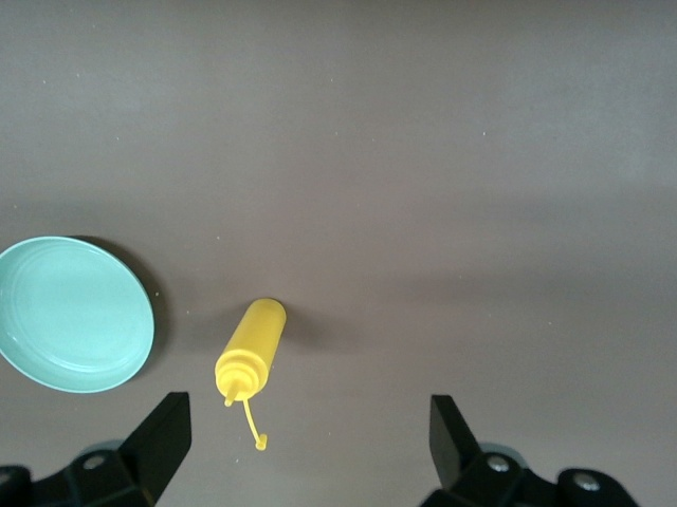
<question>Give me the range from the camera to the spot at column 625, row 48.</question>
<answer>16.4 inches</answer>
<question>Give me the range from the camera to the spot at column 259, row 405.</question>
<answer>21.0 inches</answer>
<question>Give me the range from the camera to the spot at column 538, row 96.</question>
<answer>16.9 inches</answer>
<question>Give me the range from the camera to the spot at column 595, row 54.</question>
<answer>16.5 inches</answer>
<question>Give me the range from the camera to the spot at column 610, row 99.</question>
<answer>16.9 inches</answer>
